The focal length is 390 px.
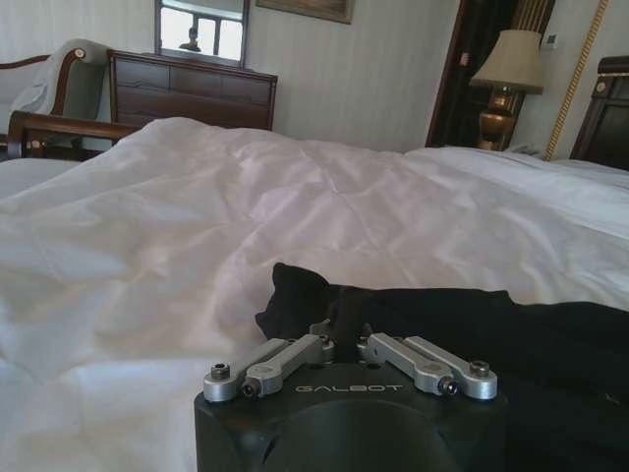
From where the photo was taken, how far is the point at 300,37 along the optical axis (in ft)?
10.714

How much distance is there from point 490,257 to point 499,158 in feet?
2.905

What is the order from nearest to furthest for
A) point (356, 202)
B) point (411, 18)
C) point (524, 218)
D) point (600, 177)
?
point (356, 202) < point (524, 218) < point (600, 177) < point (411, 18)

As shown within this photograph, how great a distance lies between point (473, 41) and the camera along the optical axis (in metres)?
3.401

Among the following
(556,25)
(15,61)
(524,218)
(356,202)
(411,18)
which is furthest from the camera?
(411,18)

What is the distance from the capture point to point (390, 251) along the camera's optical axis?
0.528 m

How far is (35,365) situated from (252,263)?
21.3cm

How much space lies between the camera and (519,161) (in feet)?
4.156

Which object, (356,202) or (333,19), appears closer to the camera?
(356,202)

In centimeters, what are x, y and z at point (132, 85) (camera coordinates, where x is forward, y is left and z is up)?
(270.3, 129.5, 109.7)

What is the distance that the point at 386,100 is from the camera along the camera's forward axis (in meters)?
3.619

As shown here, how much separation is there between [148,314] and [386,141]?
3.698 meters

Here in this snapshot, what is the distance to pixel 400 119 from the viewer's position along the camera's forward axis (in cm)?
370.9

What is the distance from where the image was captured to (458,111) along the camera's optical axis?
3586 millimetres

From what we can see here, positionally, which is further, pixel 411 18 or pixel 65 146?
pixel 411 18

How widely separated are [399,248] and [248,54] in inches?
125.50

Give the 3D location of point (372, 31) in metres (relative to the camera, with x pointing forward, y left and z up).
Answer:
(3.370, -0.491, 1.829)

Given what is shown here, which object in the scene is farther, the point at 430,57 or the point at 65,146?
the point at 430,57

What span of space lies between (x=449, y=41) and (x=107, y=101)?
117.91 inches

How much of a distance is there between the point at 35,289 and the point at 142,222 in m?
0.201

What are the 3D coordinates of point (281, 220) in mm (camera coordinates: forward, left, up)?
(577, 52, 30)

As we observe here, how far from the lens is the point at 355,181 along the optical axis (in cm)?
92.9

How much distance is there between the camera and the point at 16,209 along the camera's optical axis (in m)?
0.400
